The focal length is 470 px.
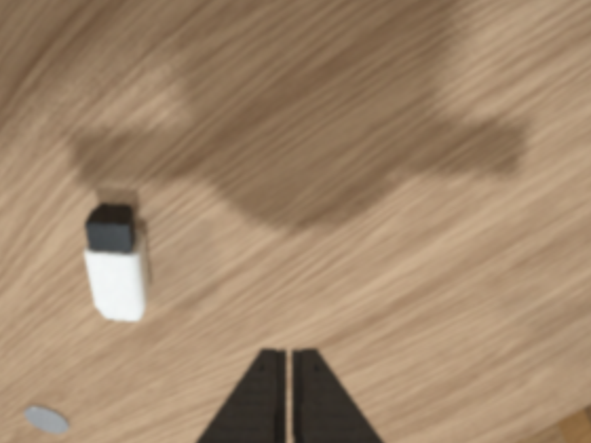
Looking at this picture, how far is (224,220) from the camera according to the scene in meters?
0.146

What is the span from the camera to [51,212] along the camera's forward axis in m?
0.140

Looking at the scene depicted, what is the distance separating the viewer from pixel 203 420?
21.0 cm

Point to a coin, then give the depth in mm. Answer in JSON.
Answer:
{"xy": [47, 418], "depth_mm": 206}

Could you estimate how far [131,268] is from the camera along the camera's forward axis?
0.137 m

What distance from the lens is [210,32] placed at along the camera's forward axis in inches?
4.44

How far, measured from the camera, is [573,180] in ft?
0.467

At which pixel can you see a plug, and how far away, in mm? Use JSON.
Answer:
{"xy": [117, 262], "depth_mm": 135}

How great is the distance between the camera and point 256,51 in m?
0.117
